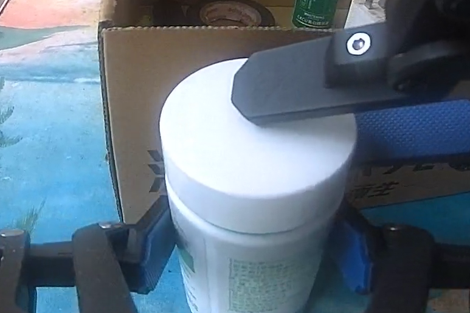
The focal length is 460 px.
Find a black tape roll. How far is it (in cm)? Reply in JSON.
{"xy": [215, 11], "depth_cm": 36.1}
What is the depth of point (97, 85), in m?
0.30
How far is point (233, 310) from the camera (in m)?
0.13
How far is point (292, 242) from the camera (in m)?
0.11
